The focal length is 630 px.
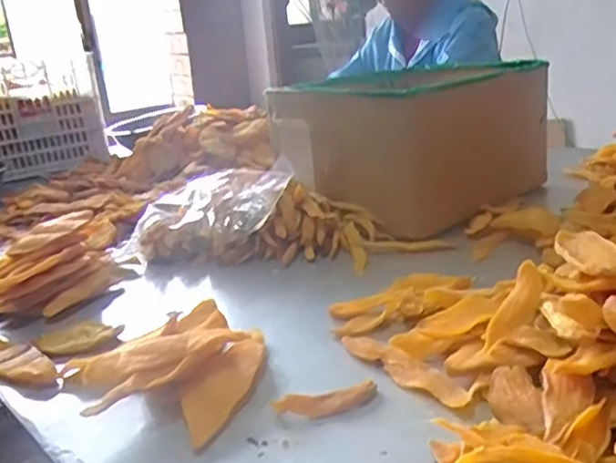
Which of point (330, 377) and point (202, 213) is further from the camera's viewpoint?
point (202, 213)

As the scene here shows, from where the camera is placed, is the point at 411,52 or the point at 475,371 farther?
the point at 411,52

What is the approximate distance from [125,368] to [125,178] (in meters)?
0.914

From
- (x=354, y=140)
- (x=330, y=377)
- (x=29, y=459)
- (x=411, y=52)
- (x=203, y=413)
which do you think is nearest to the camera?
(x=203, y=413)

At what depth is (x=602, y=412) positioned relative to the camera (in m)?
0.459

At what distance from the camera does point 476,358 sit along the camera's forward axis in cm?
54.8

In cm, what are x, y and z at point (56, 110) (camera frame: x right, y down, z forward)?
(-65.5, -31.5, 163.7)

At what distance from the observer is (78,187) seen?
125.6 cm

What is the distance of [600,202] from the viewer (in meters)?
0.868

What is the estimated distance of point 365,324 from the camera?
65.7cm

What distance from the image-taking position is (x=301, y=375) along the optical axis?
0.589 meters

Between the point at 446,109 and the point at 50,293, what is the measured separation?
578 mm

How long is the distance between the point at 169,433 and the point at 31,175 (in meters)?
1.284

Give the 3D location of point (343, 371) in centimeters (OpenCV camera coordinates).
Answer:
(3.4, 13.4, 60.2)

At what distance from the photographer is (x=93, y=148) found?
5.581 ft

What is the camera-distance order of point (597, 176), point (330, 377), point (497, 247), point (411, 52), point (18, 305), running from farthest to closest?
point (411, 52) > point (597, 176) > point (497, 247) > point (18, 305) > point (330, 377)

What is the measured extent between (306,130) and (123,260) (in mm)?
346

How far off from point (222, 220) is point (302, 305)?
8.36 inches

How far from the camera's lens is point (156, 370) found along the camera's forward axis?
54.9cm

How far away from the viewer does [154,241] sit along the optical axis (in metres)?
0.927

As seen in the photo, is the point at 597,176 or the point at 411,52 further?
the point at 411,52

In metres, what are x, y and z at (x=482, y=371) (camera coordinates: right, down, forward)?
(0.150, 0.120, 0.539)

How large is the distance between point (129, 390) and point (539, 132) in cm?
79.3
